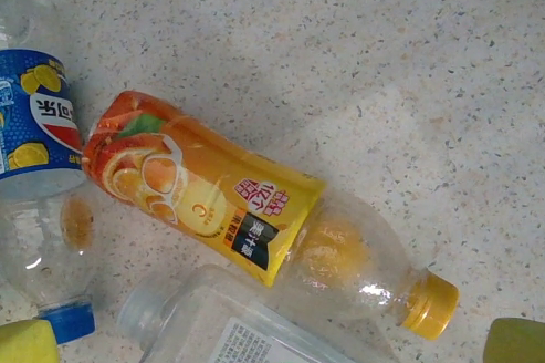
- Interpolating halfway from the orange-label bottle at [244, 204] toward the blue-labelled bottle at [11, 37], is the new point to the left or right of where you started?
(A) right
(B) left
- (B) left
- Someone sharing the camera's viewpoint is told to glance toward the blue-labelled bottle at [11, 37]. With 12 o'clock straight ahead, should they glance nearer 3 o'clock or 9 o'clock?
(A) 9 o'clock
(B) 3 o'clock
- (A) 9 o'clock
